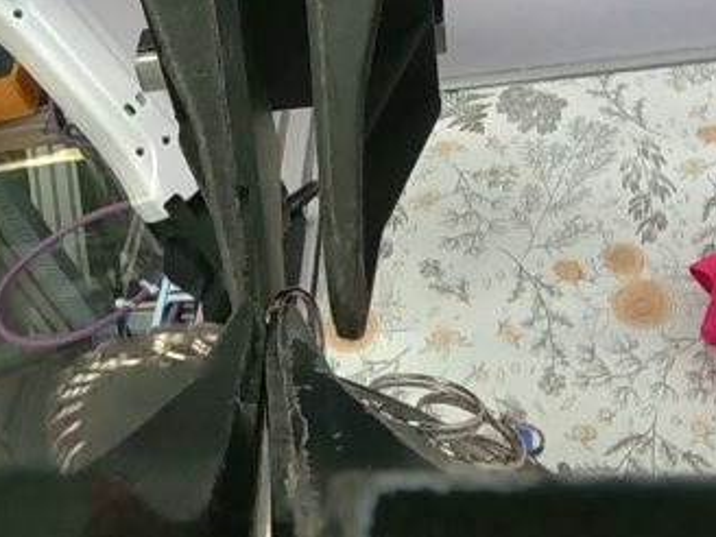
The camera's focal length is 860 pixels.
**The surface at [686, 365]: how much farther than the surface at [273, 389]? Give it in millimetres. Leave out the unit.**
469

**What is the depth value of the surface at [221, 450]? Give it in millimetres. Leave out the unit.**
83

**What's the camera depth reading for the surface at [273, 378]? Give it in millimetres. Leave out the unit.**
109

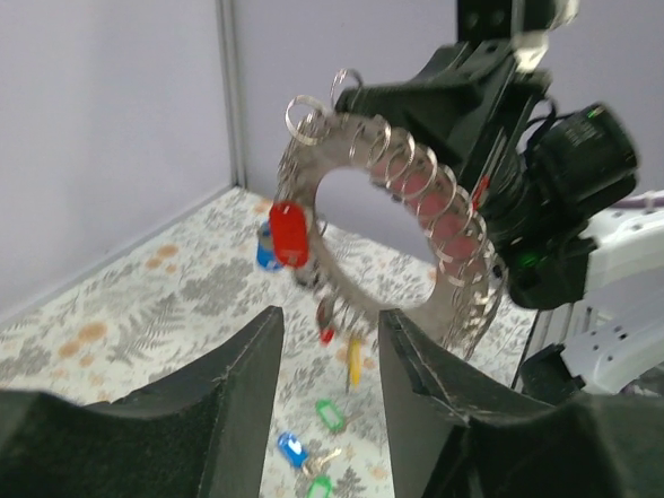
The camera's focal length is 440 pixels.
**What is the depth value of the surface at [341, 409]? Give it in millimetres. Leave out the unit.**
598

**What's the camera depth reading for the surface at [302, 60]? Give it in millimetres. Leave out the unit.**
843

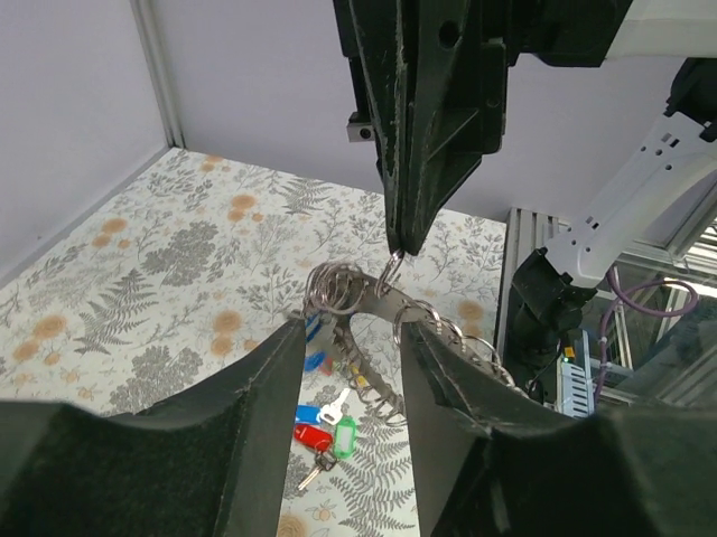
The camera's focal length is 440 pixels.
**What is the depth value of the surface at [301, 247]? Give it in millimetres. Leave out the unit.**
731

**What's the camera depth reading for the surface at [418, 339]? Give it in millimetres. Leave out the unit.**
120

